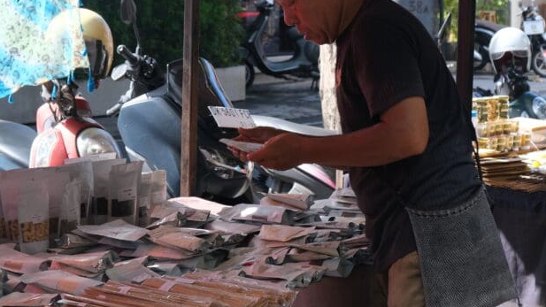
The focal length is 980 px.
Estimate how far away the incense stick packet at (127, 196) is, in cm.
327.7
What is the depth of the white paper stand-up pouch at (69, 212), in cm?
309.6
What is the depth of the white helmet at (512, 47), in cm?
673.8
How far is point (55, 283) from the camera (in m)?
2.594
